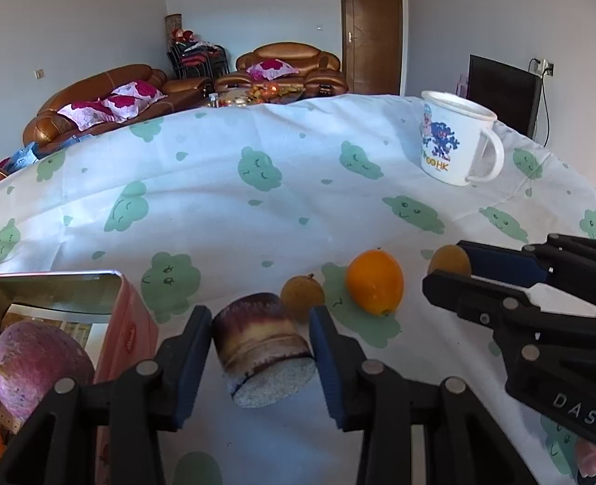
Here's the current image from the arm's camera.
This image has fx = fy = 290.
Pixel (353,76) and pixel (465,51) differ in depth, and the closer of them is pixel (465,51).
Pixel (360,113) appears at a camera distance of 0.3 meters.
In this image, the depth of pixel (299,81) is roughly 2.8 meters.
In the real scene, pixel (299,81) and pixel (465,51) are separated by 1.8 meters, point to point.
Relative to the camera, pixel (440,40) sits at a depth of 2.2 meters.
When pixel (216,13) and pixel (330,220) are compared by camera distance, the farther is pixel (216,13).
